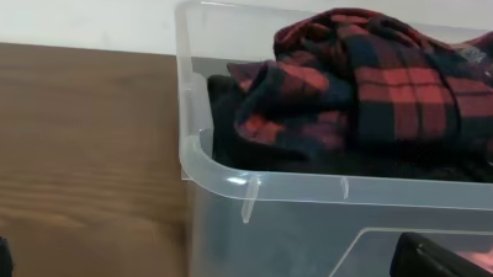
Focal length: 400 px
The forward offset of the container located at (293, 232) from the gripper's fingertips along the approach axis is 9.0 cm.
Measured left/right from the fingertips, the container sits 5.3 cm to the right.
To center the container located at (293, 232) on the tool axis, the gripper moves 5.3 cm to the right and 7.5 cm down.
